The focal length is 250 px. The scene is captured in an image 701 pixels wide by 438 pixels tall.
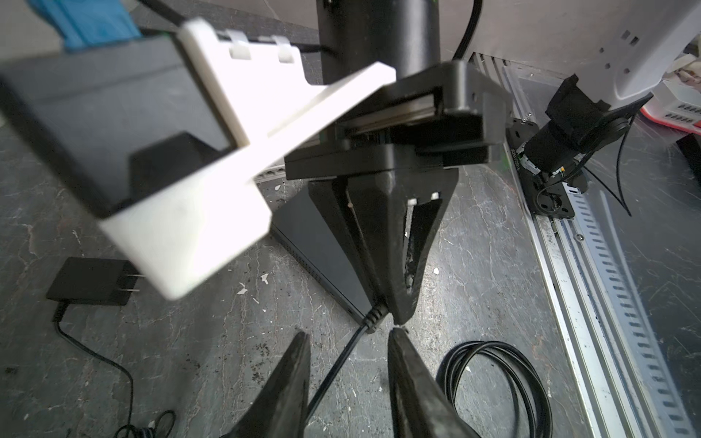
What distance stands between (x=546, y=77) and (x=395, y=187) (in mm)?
725

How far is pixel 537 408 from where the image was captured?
24.9cm

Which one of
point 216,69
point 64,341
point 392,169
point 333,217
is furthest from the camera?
point 64,341

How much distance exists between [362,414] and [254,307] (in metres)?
0.139

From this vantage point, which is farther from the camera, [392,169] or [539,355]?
[539,355]

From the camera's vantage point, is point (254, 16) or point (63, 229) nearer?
point (63, 229)

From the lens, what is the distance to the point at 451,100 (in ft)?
0.231

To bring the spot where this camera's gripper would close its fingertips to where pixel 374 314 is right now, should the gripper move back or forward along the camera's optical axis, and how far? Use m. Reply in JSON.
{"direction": "forward", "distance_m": 0.031}

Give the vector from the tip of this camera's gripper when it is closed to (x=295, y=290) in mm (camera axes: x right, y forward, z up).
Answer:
(-58, 172, -33)

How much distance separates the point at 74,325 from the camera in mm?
220

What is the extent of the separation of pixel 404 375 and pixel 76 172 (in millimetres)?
90

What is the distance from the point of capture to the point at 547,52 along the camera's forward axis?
57.7 centimetres

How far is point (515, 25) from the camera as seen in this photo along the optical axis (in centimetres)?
53.9

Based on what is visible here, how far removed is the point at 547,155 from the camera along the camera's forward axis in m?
0.380

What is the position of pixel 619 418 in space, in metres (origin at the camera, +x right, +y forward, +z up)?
(0.285, 0.261, -0.209)

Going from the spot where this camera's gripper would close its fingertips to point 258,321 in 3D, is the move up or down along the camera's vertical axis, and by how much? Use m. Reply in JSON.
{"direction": "down", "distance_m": 0.056}

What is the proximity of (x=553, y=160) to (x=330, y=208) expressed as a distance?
423 millimetres

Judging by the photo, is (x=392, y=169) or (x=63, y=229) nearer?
(x=392, y=169)

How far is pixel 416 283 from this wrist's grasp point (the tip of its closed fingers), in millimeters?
52

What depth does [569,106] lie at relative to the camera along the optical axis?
32.2 cm

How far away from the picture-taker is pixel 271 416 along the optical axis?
0.064 meters

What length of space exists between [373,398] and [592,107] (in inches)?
15.68

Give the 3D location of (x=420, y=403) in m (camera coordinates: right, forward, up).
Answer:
(0.019, 0.066, -0.050)

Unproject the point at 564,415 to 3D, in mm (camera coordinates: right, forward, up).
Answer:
(221, 253, -201)

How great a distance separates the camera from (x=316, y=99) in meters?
0.075

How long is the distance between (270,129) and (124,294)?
269mm

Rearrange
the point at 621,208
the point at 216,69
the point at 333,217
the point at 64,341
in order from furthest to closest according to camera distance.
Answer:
the point at 621,208, the point at 64,341, the point at 333,217, the point at 216,69
